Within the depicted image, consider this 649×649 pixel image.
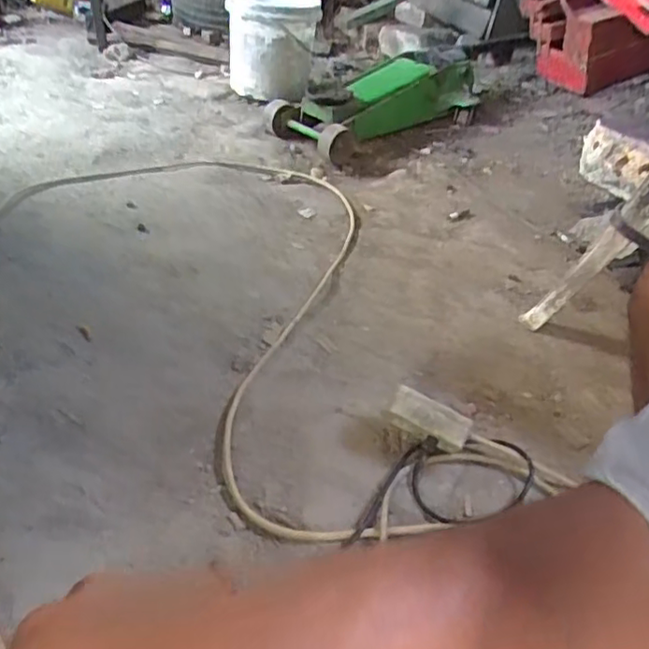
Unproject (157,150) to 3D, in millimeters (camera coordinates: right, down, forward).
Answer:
(-386, -403, 1454)

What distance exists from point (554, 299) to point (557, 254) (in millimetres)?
281

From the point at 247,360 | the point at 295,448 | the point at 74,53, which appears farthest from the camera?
the point at 74,53

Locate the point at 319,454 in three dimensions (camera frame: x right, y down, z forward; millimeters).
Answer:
(-7, 167, 807)

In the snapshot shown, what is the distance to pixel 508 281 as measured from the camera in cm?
119.8

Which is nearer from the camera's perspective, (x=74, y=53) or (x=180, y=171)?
(x=180, y=171)

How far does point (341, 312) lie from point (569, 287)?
36.8cm

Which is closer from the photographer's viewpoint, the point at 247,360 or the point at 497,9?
the point at 247,360

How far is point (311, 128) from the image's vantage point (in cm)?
159.4

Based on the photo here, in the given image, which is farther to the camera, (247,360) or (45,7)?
(45,7)

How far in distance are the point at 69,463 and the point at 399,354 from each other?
493 mm

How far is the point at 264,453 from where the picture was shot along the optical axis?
804 mm

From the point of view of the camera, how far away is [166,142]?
1.48m

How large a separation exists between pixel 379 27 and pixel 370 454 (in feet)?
5.96

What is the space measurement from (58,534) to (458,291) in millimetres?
769

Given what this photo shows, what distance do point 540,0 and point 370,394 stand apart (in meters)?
1.40

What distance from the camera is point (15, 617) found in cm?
61.6

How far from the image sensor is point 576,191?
147.4 centimetres

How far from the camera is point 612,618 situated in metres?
0.26

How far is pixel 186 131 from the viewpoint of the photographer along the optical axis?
155.4 centimetres

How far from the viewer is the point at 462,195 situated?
4.678 feet

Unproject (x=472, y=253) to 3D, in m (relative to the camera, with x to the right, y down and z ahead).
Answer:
(0.297, -0.142, 1.262)

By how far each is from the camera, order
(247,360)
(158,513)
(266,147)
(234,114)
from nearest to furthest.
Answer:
(158,513) → (247,360) → (266,147) → (234,114)
